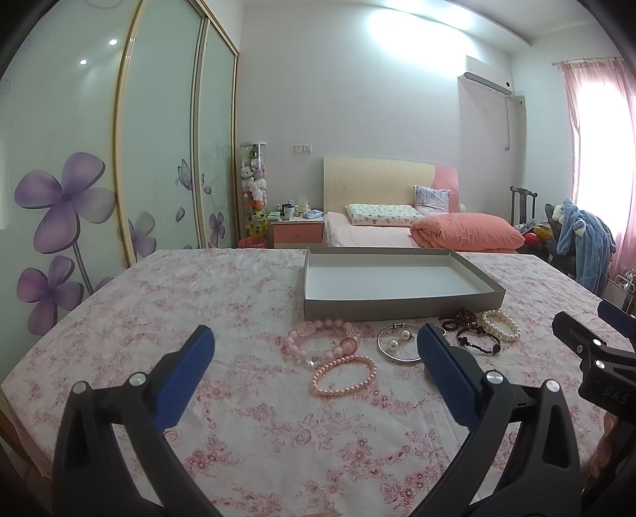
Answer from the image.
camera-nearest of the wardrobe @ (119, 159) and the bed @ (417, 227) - The wardrobe
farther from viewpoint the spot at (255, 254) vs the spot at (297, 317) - The spot at (255, 254)
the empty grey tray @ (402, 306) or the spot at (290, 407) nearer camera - The spot at (290, 407)
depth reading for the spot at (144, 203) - 0.935 meters
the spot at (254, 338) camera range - 0.279 meters
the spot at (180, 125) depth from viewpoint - 1.159 meters
